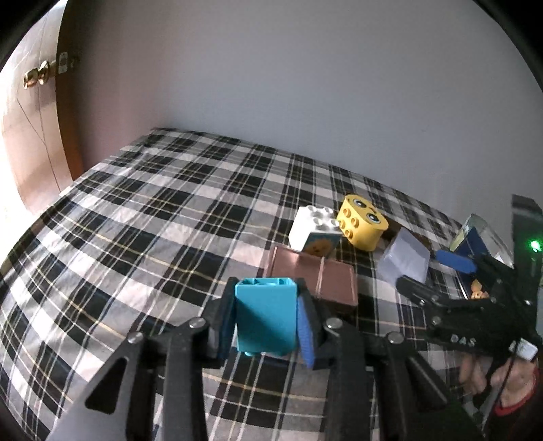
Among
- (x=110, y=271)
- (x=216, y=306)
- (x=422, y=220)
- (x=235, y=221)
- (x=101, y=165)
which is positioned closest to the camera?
(x=216, y=306)

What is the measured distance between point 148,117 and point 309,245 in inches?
17.22

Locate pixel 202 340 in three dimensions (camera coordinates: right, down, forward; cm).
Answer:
(-2.4, 4.0, 6.8)

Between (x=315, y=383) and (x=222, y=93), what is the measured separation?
0.42 meters

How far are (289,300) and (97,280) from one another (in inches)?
5.87

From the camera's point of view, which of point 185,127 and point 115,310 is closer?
point 115,310

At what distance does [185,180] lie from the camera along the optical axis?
0.24m

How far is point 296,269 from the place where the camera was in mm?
152

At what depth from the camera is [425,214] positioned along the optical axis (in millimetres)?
316

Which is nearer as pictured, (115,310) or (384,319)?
(115,310)

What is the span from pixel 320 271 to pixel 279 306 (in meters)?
0.07

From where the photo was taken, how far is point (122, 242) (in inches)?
6.10

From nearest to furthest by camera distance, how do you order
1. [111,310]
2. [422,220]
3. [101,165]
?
[111,310] < [101,165] < [422,220]

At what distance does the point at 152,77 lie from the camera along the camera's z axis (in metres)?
0.29

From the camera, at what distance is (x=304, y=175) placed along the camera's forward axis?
301mm

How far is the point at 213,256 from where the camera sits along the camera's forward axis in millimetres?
167

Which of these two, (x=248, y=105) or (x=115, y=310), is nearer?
(x=115, y=310)

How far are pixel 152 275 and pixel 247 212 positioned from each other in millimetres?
115

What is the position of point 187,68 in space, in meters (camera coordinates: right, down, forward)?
(-0.146, -0.306, 0.277)

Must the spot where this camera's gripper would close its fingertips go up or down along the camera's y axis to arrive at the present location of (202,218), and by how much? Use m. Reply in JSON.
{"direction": "up", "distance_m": 0.048}

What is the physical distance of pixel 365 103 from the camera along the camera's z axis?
10.63 inches

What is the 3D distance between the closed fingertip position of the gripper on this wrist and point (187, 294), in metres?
0.06

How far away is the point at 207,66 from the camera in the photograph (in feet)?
0.90

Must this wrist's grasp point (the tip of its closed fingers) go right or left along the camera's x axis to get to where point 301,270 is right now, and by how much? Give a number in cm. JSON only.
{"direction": "right", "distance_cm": 2.7}

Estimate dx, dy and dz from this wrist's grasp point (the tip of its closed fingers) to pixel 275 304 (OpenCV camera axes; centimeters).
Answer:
(0.5, 0.0, -3.4)

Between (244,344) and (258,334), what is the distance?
1.1 cm

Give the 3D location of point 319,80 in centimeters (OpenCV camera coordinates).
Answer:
(8.9, -24.8, 26.5)
